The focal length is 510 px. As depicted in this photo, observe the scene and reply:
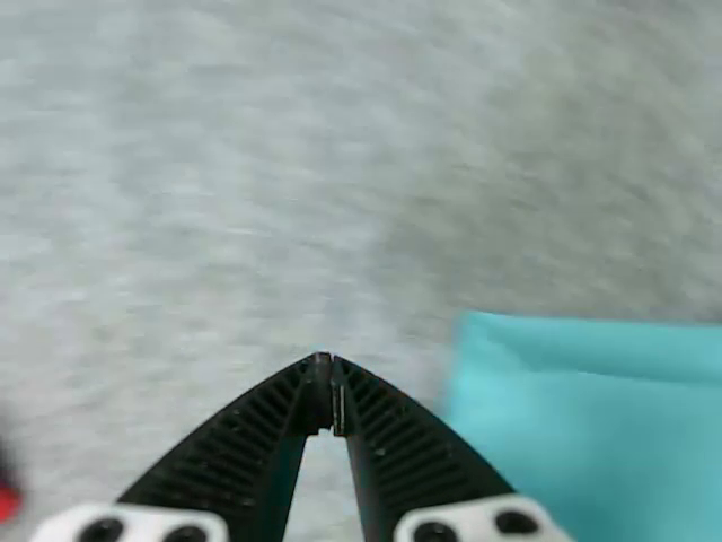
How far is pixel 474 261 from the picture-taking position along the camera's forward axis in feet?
0.560

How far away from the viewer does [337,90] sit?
0.166m

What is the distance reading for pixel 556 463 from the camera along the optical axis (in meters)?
0.177

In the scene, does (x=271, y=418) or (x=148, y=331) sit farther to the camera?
(x=148, y=331)

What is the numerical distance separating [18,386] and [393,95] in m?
0.161

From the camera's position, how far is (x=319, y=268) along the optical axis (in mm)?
171

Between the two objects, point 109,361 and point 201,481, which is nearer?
point 201,481

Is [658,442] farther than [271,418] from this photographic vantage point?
Yes

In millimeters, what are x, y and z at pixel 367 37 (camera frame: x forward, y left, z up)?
(165, -6, 73)

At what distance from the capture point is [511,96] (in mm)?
165

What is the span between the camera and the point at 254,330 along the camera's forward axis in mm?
174

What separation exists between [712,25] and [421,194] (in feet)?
0.348

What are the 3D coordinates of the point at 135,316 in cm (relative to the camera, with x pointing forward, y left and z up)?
(17.5, 7.2, -1.7)

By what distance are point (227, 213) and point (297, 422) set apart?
0.279ft

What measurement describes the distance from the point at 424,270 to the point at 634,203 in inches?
2.79

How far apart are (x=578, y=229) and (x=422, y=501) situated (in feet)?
0.390

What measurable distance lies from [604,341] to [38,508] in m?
0.204

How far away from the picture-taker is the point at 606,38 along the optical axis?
163mm

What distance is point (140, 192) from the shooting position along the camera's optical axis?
0.560 ft

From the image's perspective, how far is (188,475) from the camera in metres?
0.085

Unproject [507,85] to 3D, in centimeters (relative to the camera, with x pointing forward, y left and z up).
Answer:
(16.5, -5.0, 5.8)
